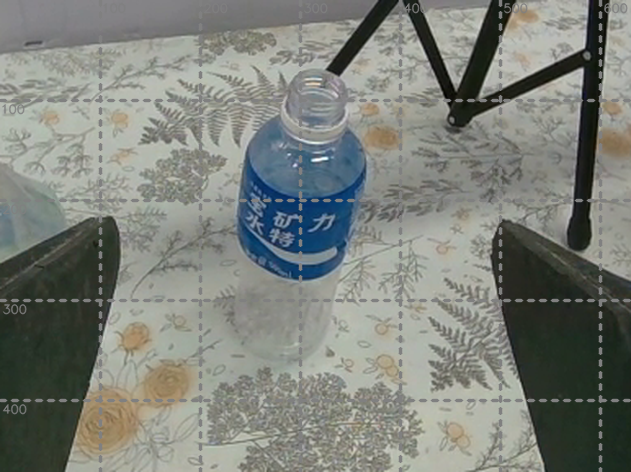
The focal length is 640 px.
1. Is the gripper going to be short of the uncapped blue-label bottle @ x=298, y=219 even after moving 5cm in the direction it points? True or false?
true
